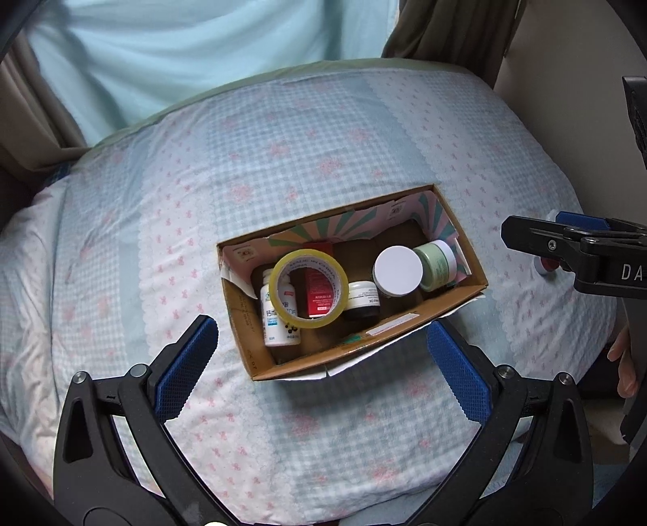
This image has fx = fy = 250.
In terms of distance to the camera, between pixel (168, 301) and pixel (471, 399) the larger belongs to pixel (168, 301).
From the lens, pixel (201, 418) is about 0.289 m away.
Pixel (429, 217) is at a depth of 0.364 m.
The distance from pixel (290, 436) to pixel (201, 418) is 0.144 m.
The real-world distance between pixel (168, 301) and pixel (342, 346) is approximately 0.299 m.
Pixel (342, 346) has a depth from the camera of 0.279 m.
